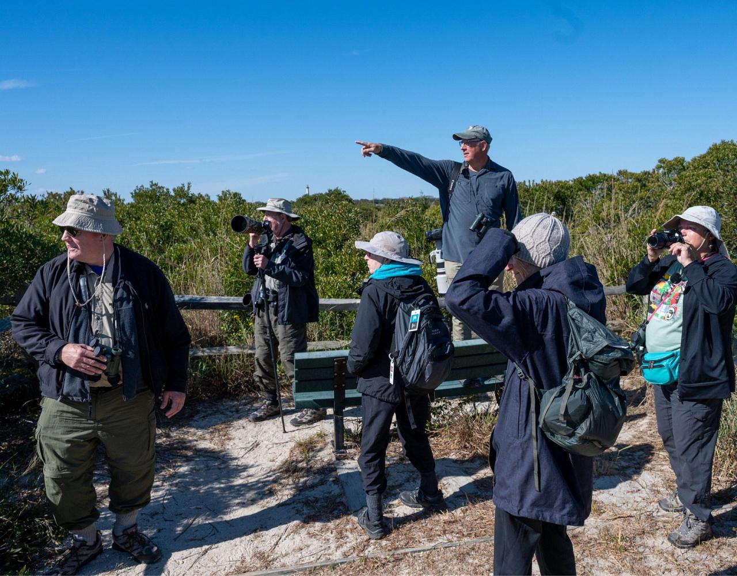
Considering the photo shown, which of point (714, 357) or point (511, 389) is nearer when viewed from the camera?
point (511, 389)

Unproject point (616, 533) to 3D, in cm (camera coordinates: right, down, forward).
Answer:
(141, 140, 346)

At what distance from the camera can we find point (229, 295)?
7.23 metres

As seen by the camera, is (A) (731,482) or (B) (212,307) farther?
(B) (212,307)

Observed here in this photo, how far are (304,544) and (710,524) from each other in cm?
229

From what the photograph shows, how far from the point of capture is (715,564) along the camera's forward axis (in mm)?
3195

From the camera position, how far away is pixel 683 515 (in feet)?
12.0

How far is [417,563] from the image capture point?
3.26 meters

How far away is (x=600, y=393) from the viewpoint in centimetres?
209

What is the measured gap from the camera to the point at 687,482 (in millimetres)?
3371

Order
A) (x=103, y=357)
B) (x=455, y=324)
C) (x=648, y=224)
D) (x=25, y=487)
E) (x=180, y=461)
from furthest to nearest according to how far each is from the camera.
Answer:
(x=648, y=224) > (x=455, y=324) > (x=180, y=461) > (x=25, y=487) > (x=103, y=357)

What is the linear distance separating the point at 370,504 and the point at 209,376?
2820 mm

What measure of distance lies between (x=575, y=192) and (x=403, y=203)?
16.4ft

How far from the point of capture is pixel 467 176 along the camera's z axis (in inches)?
204

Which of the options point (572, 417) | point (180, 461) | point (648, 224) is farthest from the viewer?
point (648, 224)

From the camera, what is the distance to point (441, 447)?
462 centimetres

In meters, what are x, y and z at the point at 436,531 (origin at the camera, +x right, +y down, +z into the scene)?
(0.40, 1.43, 3.57)

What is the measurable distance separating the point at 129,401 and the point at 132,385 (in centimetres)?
15

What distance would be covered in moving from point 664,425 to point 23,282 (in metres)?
4.72

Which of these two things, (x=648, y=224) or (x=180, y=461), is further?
(x=648, y=224)

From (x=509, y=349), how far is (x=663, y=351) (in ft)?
5.71

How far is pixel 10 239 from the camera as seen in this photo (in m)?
4.70

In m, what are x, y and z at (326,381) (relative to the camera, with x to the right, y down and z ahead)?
(-0.30, 0.66, 4.31)
